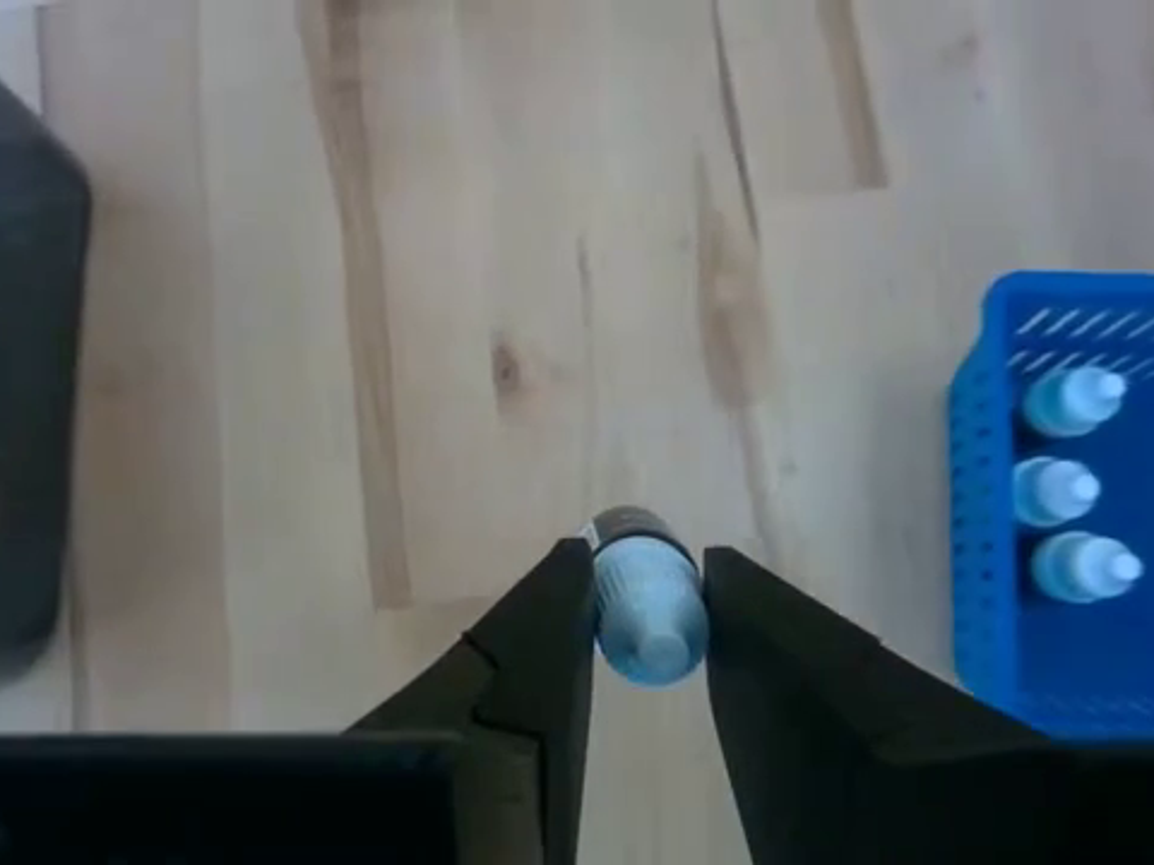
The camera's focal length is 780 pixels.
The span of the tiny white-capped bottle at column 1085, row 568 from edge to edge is 16 mm.
